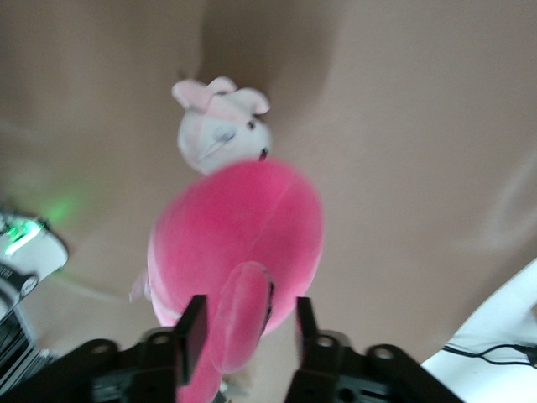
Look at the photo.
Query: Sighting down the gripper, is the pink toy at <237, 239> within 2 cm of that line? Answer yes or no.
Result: no
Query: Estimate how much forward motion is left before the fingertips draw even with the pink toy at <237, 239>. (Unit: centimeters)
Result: around 4.1 cm
